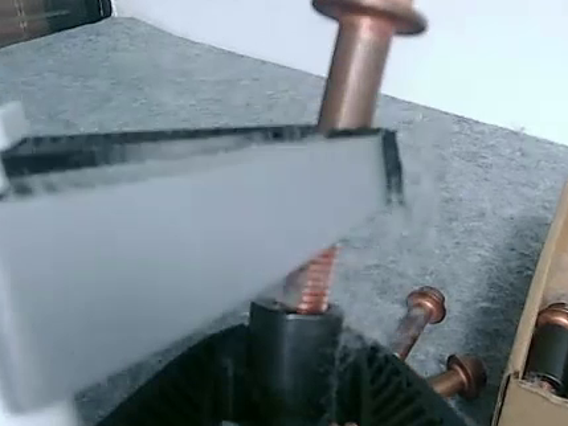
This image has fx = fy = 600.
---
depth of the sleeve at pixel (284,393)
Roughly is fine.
106 mm
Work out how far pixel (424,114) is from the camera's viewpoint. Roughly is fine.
511 mm
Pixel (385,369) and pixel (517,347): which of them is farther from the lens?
pixel (517,347)
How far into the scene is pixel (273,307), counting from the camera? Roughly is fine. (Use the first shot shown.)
103 mm
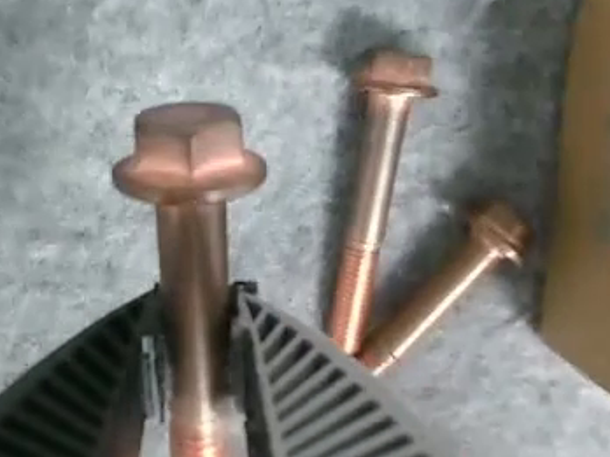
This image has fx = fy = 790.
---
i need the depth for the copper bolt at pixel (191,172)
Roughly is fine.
115 mm
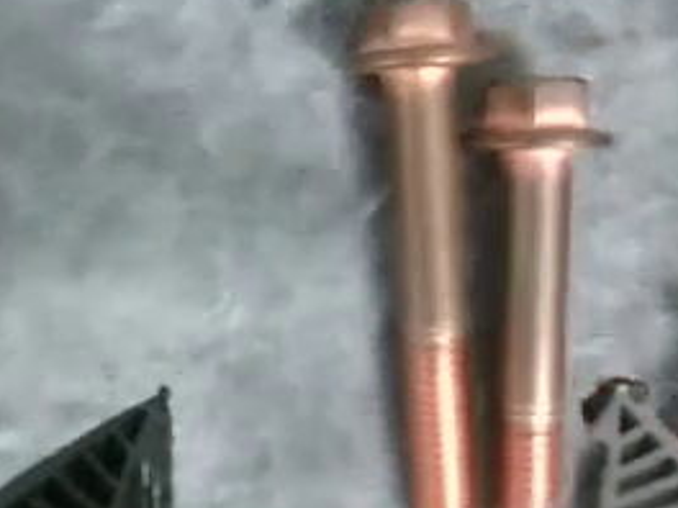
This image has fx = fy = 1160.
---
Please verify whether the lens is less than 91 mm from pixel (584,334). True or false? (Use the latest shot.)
false
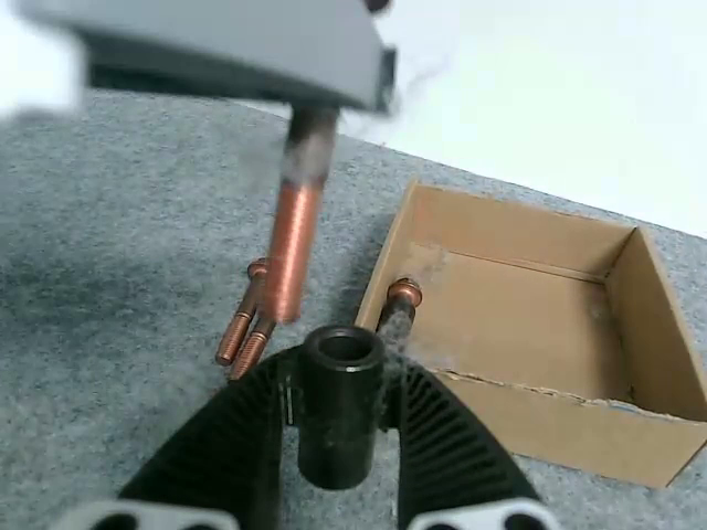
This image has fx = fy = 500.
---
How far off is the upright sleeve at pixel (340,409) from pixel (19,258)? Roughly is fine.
287 mm
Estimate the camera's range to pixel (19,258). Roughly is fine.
305 mm
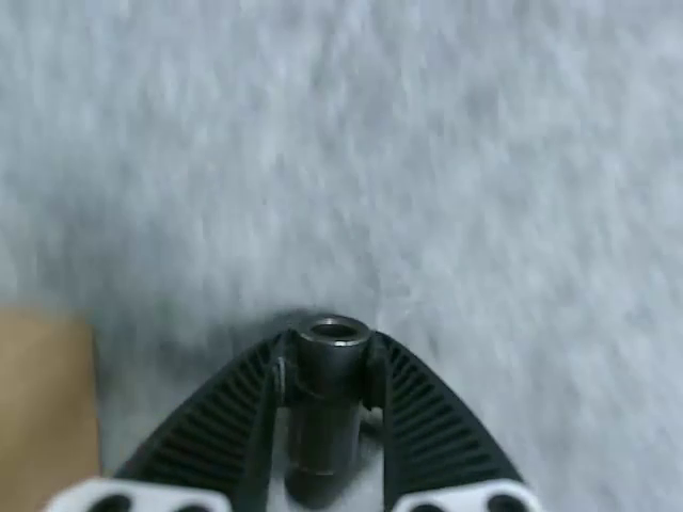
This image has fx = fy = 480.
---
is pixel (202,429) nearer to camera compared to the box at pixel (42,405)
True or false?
true
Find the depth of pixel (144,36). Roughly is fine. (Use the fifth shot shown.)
115 mm
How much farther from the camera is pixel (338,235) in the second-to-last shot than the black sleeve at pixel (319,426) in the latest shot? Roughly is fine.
251 mm
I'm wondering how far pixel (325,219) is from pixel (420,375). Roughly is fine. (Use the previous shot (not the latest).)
278 mm
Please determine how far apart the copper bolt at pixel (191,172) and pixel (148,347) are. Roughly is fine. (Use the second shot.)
26 mm
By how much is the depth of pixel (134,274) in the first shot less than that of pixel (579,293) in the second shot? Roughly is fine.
129 mm
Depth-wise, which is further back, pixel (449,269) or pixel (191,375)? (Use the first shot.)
pixel (449,269)
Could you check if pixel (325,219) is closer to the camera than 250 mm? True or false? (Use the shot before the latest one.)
false
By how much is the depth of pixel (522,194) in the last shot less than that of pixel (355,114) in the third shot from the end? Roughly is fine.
55 mm
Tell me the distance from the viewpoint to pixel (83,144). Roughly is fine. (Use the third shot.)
163 mm
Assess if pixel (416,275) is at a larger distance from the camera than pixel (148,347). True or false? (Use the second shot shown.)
true
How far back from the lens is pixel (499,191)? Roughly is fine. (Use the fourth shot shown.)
451 mm
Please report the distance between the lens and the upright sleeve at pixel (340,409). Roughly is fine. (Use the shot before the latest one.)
108 mm
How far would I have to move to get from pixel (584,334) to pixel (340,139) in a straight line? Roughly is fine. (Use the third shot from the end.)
47 mm
